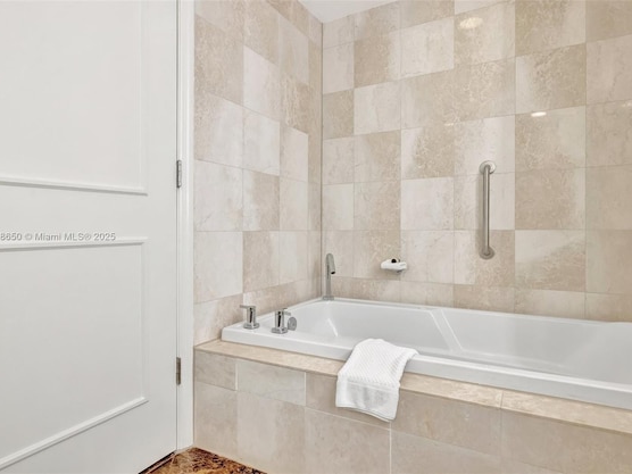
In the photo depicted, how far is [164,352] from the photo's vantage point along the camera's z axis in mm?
1583

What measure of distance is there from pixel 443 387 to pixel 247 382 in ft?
2.48

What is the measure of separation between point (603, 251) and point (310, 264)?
1.66 metres

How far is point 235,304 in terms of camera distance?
192cm

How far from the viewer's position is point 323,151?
8.75 feet

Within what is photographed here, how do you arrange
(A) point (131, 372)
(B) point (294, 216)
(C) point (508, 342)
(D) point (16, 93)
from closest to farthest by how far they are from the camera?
(D) point (16, 93)
(A) point (131, 372)
(C) point (508, 342)
(B) point (294, 216)

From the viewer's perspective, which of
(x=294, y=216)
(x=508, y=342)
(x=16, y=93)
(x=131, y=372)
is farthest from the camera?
(x=294, y=216)

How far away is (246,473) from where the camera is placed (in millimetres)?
1463

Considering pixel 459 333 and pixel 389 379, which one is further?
pixel 459 333

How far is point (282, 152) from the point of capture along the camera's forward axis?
2264mm

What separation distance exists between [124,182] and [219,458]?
1164 mm

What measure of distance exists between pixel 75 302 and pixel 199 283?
51 cm

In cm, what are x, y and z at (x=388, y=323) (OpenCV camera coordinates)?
(44, 52, 225)

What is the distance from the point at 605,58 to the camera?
1.83m

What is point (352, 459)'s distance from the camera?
1288mm

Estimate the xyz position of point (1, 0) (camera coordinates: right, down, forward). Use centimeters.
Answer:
(-88, -67, 110)

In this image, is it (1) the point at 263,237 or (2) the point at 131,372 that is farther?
(1) the point at 263,237

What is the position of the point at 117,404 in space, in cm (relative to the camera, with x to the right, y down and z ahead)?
(-73, 61, 142)

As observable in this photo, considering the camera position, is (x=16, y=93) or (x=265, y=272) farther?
(x=265, y=272)

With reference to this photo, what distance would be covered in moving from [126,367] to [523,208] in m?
2.04

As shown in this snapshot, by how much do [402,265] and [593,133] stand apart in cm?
121

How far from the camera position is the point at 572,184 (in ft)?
6.23

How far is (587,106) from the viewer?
186 centimetres
